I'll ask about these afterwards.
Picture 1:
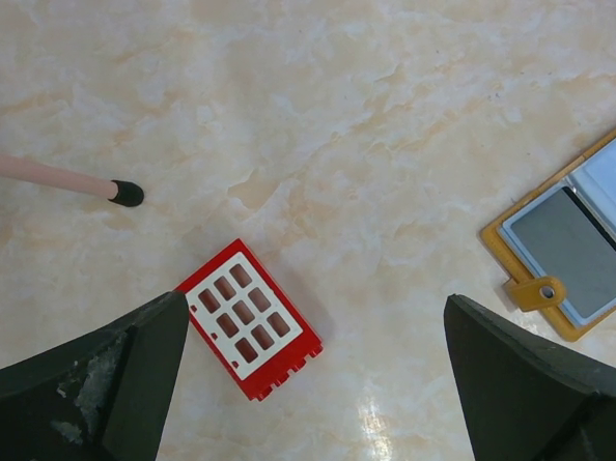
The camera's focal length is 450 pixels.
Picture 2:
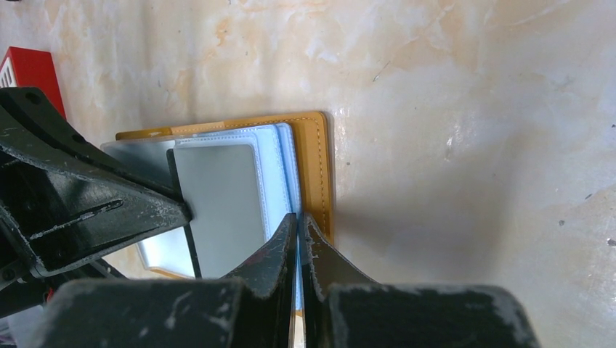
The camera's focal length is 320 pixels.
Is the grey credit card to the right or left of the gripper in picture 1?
right
